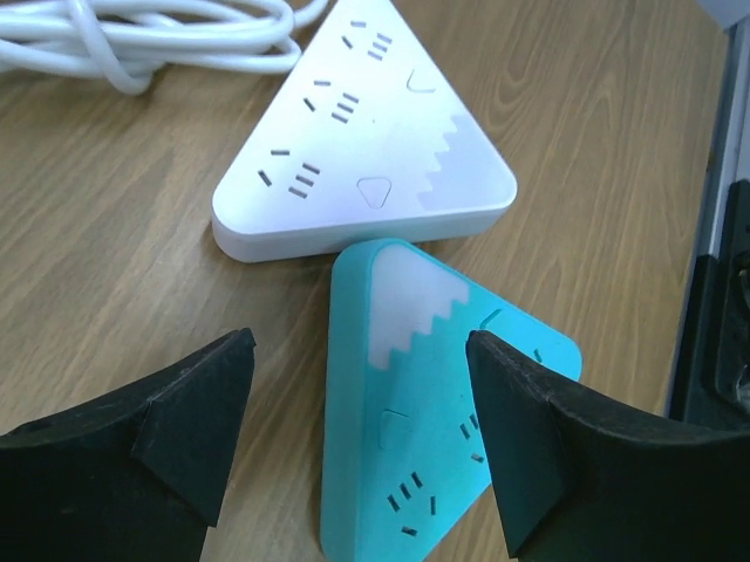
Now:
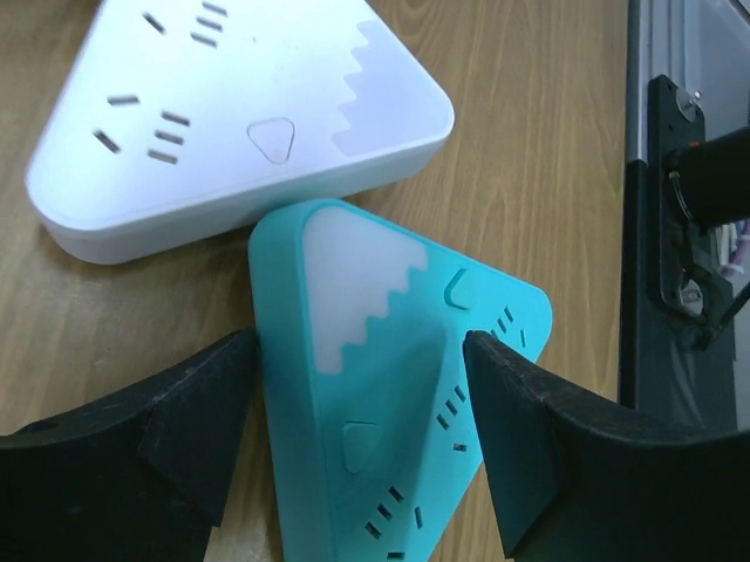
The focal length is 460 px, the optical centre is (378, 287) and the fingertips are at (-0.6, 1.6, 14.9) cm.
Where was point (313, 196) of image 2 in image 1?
[390, 235]
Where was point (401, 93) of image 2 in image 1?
[476, 169]
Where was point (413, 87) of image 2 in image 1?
[486, 166]
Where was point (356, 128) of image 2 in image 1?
[437, 190]
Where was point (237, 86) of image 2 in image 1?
[356, 151]
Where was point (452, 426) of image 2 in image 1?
[473, 437]
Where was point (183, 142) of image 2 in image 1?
[313, 184]
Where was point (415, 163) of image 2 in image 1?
[479, 223]
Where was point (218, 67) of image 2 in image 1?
[345, 137]
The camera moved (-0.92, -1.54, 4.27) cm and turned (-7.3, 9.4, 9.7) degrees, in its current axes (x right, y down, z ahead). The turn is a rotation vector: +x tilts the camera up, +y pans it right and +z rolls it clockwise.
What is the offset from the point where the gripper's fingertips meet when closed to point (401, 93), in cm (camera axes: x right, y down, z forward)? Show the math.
Same point in image 1: (476, 169)
Lens distortion: small
With the camera's turn undone = (476, 169) rotated by (7.3, -9.4, -9.7) degrees = (375, 98)
Shift in x = 375 - 401 = -26 px
Pixels from centre = 375 - 378 = -3 px
Depth = (focal length * move right - pixels from centre * move ahead) / shift = (460 * (-0.92) - (-3) * 4.27) / (-26) = (-423.2 - (-12.81)) / (-26) = -410.39 / (-26) = 15.8 cm
Right of the camera = (x - centre x) * depth / focal length = (401 - 378) * 15.8 / 460 = 0.8 cm
Down from the camera = (y - centre y) * depth / focal length = (93 - 287) * 15.8 / 460 = -6.7 cm
From the fingertips = (right, down, depth) - fingertips = (0.8, -6.7, 15.8) - (-0.6, 1.6, 14.9) = (1.4, -8.3, 0.9) cm
Would closing now pinch that exact spot? no
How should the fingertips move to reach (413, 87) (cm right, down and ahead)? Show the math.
Same point in image 1: (486, 166)
Lens distortion: small
With the camera's turn undone = (486, 166) rotated by (7.3, -9.4, -9.7) degrees = (385, 94)
Shift in x = 385 - 413 = -28 px
Pixels from centre = 385 - 378 = 7 px
Depth = (focal length * move right - pixels from centre * move ahead) / shift = (460 * (-0.92) - 7 * 4.27) / (-28) = (-423.2 - 29.89) / (-28) = -453.09 / (-28) = 16.2 cm
Right of the camera = (x - centre x) * depth / focal length = (413 - 378) * 16.2 / 460 = 1.2 cm
Down from the camera = (y - centre y) * depth / focal length = (87 - 287) * 16.2 / 460 = -7.0 cm
From the fingertips = (right, down, depth) - fingertips = (1.2, -7.0, 16.2) - (-0.6, 1.6, 14.9) = (1.8, -8.6, 1.3) cm
Would closing now pinch that exact spot? no
